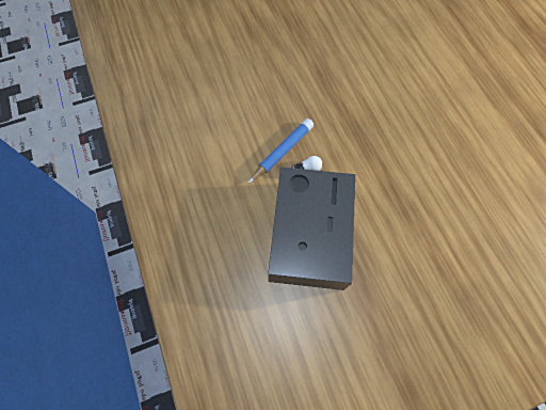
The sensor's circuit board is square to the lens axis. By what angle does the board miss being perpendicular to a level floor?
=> About 69°.
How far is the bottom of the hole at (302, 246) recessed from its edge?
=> About 8 mm.
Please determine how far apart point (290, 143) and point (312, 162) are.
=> About 38 mm.
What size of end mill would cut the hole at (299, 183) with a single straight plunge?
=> About 21 mm.
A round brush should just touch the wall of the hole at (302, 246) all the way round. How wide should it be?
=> About 9 mm.
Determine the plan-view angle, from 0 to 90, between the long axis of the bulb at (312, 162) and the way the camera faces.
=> About 74°.
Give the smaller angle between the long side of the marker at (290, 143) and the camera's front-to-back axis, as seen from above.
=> About 42°.
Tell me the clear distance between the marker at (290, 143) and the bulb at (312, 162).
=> About 16 mm.
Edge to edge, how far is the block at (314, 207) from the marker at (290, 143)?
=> About 18 mm.
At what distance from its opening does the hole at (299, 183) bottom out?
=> About 6 mm.
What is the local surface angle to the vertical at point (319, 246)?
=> About 90°.
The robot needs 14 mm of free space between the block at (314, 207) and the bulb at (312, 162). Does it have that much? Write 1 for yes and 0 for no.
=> 0
